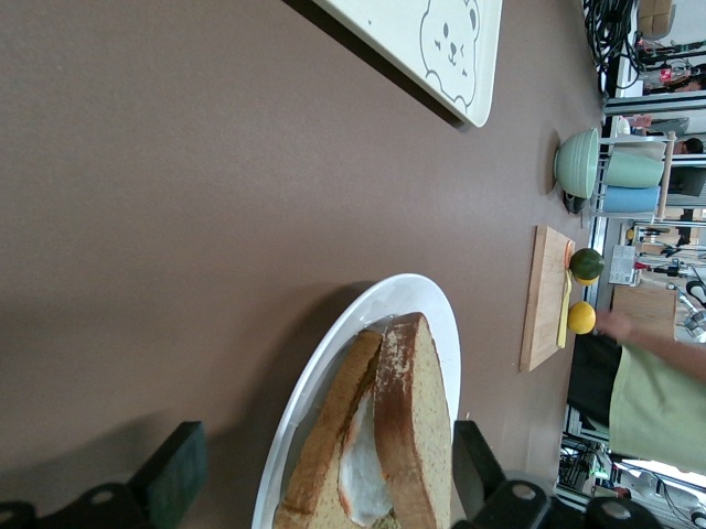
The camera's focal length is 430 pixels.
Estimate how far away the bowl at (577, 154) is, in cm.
73.1
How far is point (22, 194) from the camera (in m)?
0.120
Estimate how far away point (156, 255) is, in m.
0.155
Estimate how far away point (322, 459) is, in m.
0.205
